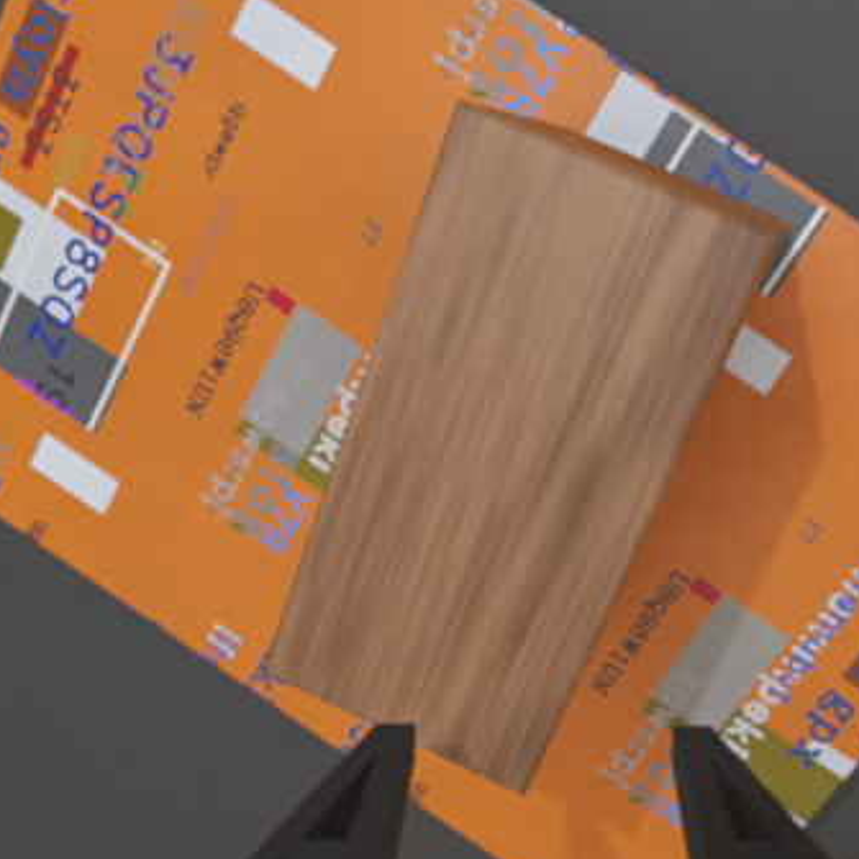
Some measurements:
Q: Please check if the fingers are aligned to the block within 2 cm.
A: No
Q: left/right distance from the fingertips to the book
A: Left by 5.5 cm
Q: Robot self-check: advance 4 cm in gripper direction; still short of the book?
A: Yes
